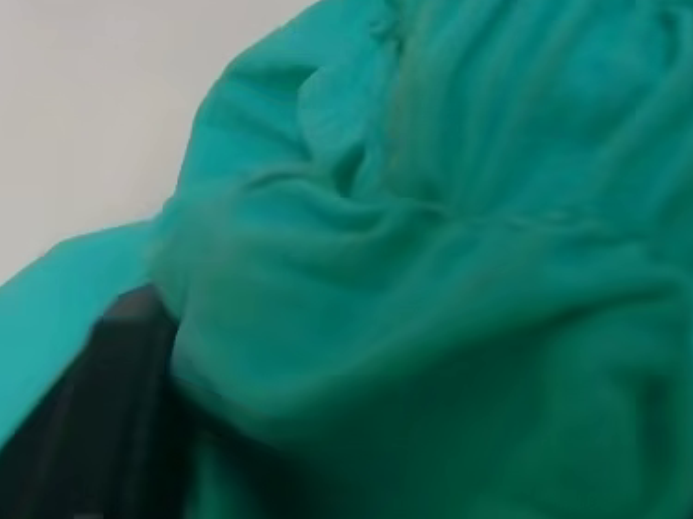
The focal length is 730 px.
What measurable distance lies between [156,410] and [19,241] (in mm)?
190

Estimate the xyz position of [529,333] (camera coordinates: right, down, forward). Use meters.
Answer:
(0.016, 0.006, 0.065)

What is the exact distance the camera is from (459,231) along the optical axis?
2.84 inches

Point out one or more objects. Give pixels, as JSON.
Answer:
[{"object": "elastic waistband", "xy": [560, 154]}]

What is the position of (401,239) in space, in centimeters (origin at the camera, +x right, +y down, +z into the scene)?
(0.5, -0.2, 7.3)

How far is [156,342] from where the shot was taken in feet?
0.228

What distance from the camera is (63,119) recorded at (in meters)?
0.253

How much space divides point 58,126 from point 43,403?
8.22 inches

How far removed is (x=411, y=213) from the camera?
0.241ft

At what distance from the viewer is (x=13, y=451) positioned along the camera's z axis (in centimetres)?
6.5

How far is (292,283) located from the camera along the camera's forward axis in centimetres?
7.2

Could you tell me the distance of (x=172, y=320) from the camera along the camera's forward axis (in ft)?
0.239

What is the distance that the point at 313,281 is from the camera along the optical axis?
2.82 inches
